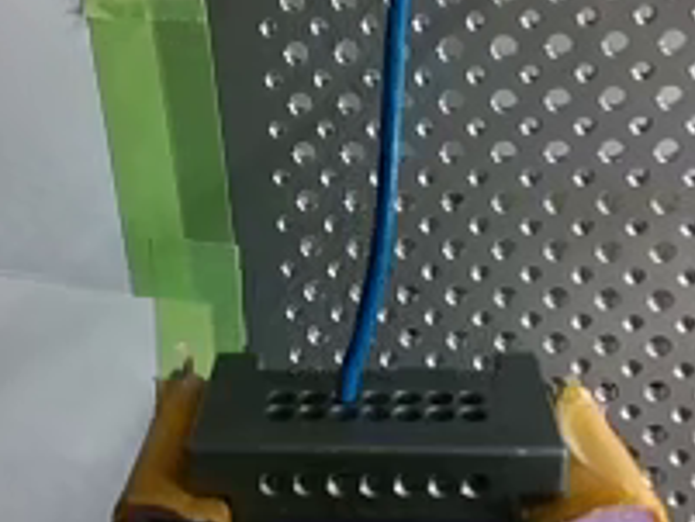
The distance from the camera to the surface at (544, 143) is 16in.
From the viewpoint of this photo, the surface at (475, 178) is 16in away.
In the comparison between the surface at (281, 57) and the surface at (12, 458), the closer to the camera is the surface at (281, 57).
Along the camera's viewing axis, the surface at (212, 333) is 18in out.
